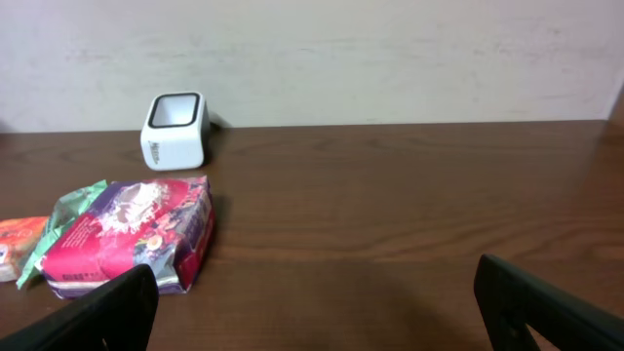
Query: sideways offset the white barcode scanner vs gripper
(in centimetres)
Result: left 19.7
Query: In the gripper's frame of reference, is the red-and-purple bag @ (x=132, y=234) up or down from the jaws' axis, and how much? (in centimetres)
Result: down 9.1
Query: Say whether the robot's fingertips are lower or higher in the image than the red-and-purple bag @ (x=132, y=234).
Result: Lower
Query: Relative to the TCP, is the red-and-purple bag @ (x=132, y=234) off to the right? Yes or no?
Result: No
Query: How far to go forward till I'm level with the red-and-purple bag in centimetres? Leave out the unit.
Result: 15.6
